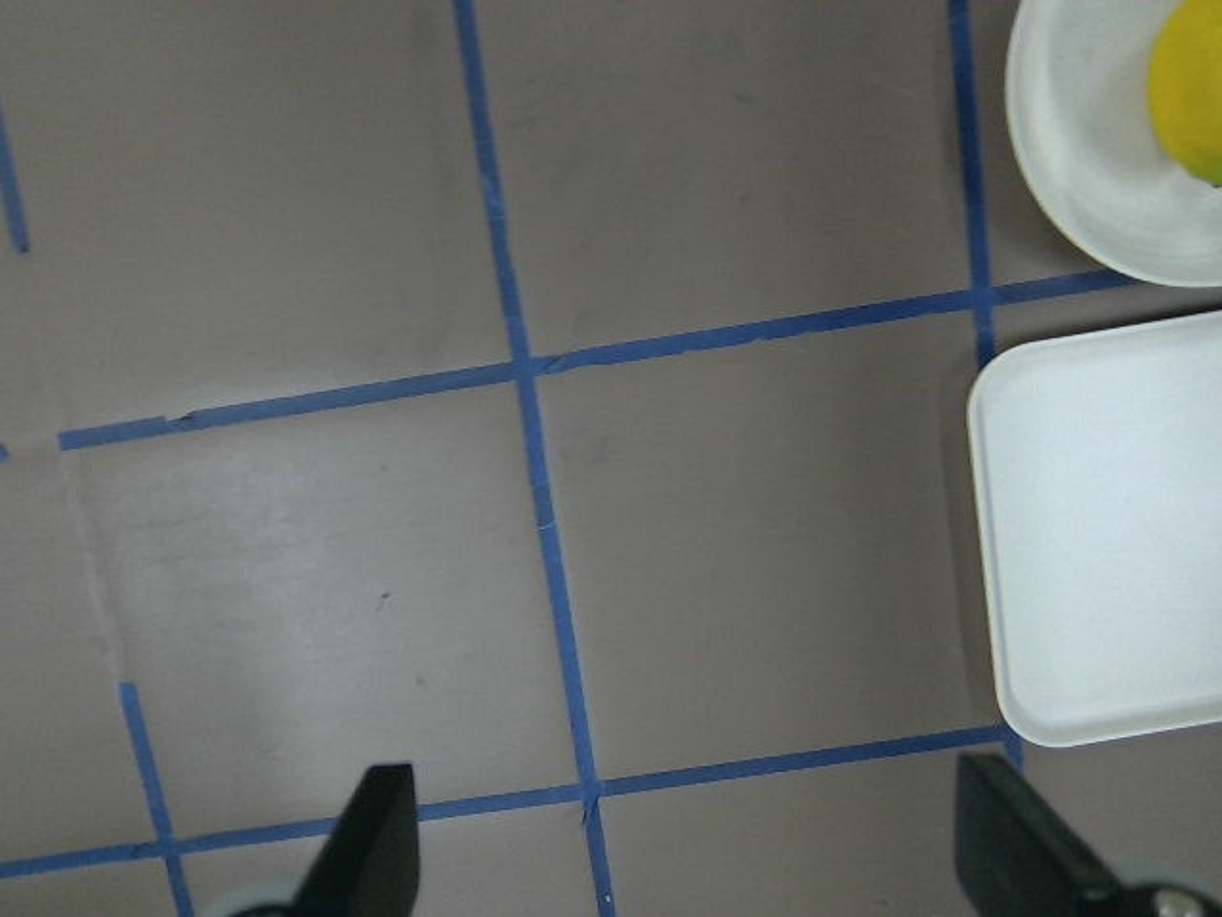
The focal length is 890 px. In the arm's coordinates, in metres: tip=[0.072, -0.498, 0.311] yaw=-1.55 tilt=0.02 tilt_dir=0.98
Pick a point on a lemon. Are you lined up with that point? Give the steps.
Lemon: pixel (1186, 62)
Going straight down, the gripper lands at: (646, 506)
Gap right in the picture ~ 0.242 m
Gap up in the picture ~ 0.202 m
Picture right, in the arm's axes = (cos(yaw), sin(yaw)) = (cos(-1.55), sin(-1.55)) = (0.021, -1.000)
Picture up, in the arm's axes = (-sin(yaw), cos(yaw)) = (1.000, 0.021)
Move = gap right * picture right + gap up * picture up = 0.242 * (0.021, -1.000) + 0.202 * (1.000, 0.021) = (0.207, -0.238) m
Goal = tip + move = (0.072, -0.498) + (0.207, -0.238) = (0.279, -0.736) m
Distance to move = sqrt(0.207**2 + (-0.238)**2) = 0.315 m
Lined up (within 0.02 m)? 0.315 >= 0.02, so no
